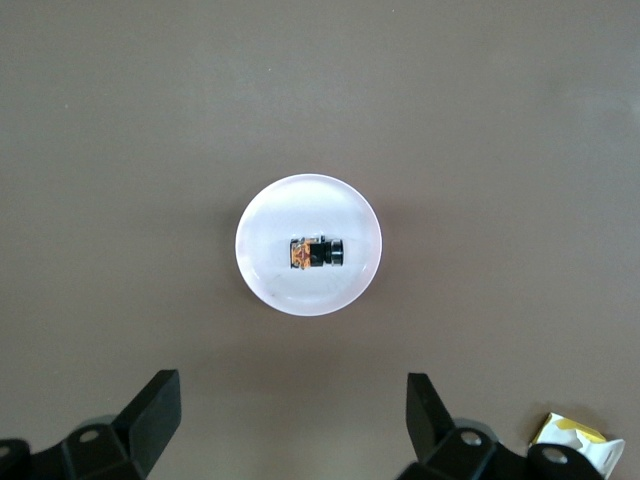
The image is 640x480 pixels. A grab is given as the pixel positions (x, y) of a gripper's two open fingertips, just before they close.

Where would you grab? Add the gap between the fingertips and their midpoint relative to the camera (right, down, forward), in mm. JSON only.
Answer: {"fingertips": [[313, 229], [317, 269]], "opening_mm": 54, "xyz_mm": [-9, 10, 501]}

